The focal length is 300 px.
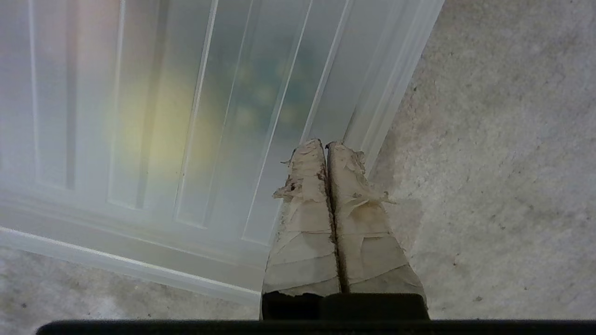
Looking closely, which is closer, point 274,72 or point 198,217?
point 274,72

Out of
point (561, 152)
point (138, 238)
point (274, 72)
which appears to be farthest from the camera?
point (138, 238)

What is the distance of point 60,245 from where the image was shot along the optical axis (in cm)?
26.0

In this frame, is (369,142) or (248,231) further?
(248,231)

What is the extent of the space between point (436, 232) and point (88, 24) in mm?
300

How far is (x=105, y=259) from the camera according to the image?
0.26 metres

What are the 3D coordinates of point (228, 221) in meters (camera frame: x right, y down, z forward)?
(-0.059, 0.042, 0.249)

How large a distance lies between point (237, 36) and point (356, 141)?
105 millimetres

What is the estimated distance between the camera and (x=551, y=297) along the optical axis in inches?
11.52

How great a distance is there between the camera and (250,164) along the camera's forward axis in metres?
0.23

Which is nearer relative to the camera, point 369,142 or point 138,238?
point 369,142

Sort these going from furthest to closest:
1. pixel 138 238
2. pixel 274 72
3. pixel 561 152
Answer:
pixel 138 238, pixel 561 152, pixel 274 72

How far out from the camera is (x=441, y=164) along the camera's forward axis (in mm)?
229

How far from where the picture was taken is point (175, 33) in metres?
0.19

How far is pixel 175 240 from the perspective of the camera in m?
0.26

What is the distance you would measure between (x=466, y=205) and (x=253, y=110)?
186 millimetres

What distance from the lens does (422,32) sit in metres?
0.18

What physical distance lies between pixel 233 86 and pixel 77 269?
236 mm

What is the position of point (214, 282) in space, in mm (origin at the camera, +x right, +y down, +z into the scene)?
(-76, 99, 266)

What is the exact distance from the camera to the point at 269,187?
0.23m

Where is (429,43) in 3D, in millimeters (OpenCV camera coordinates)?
(82, -81, 190)

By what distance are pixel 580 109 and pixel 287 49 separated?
0.21 metres

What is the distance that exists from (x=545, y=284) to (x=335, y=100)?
0.901 feet
